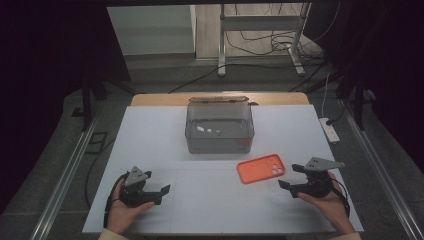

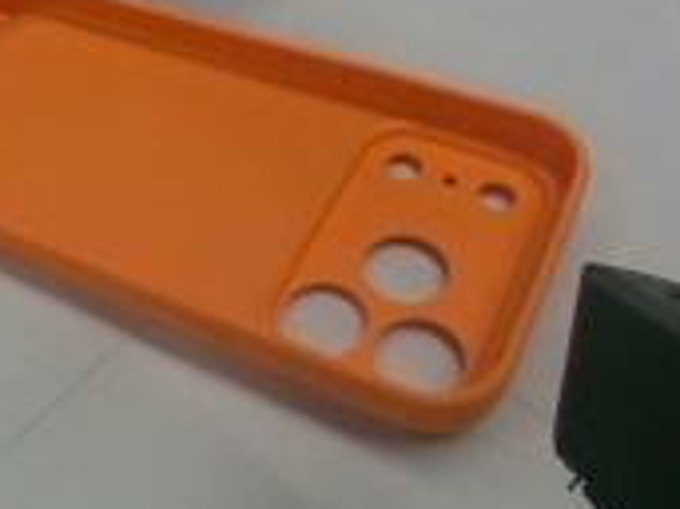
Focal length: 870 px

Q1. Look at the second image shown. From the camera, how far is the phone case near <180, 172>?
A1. approx. 194 mm

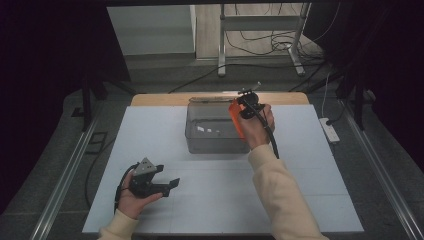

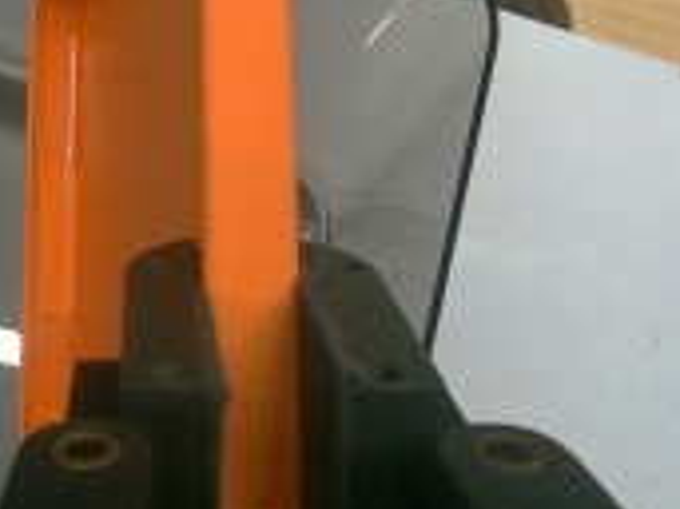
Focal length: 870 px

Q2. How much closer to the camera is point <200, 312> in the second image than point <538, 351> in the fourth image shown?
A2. 87 mm

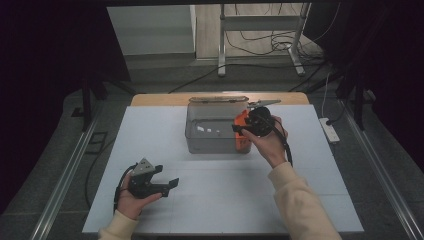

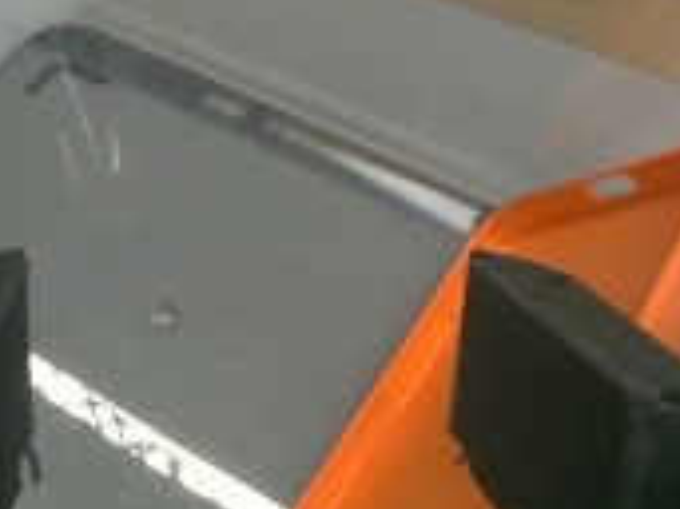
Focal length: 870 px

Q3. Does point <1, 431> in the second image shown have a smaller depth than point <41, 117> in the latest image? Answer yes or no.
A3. yes

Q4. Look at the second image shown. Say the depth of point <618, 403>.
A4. approx. 94 mm

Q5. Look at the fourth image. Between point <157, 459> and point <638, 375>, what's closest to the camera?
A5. point <157, 459>

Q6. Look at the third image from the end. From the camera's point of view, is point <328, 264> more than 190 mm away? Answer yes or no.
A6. no

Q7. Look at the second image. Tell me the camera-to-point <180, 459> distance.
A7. approx. 155 mm

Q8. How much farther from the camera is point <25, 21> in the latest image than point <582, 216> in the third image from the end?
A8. 43 mm

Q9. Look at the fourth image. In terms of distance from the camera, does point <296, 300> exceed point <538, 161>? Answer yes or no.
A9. no

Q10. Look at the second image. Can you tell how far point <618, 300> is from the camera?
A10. approx. 93 mm

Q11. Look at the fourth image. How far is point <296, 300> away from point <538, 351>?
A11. approx. 164 mm

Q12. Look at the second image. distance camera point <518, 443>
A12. approx. 164 mm

